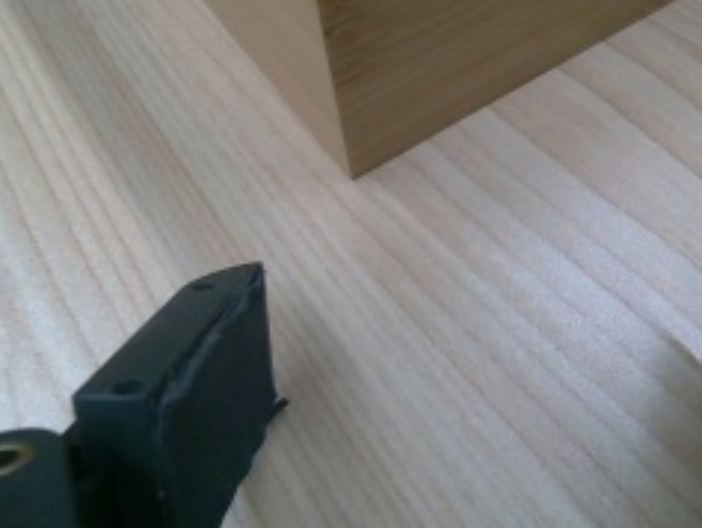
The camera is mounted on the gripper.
Given point column 16, row 458 and point column 549, row 223, return the one farther from the camera. Tell me briefly.
Answer:
I'd go with point column 549, row 223.
Give me the range from the camera to point column 81, row 327. No need to be exact. Tell me briefly.
Answer:
Close to 12cm.
From the viewpoint of this shot, is point column 499, row 69 under 8cm away? Return a boolean.
Answer:
False
